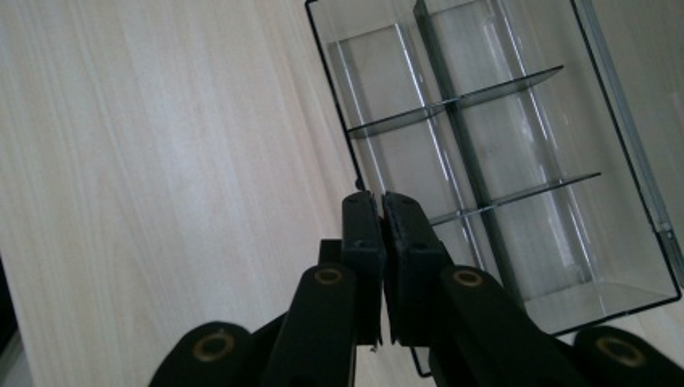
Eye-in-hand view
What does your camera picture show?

It shows my black gripper over a pale wood-grain surface, beside a transparent divided box that appears empty.

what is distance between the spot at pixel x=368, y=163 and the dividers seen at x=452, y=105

5.9 cm or so.

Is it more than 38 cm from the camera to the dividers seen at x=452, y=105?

no

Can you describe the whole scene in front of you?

My black gripper is above a light surface with a wood-grain pattern, with its two fingers close together. To the right is a clear plastic box with dark edges, split into compartments by thin dividers. The compartments look empty, and the left side of the surface is bare.

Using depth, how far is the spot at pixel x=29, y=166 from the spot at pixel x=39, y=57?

About 6.7 cm.

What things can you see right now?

I can see my black gripper, a clear box with dividers, and a light wood-grain surface.

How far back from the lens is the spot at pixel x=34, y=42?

The spot at pixel x=34, y=42 sits about 21.3 cm away.

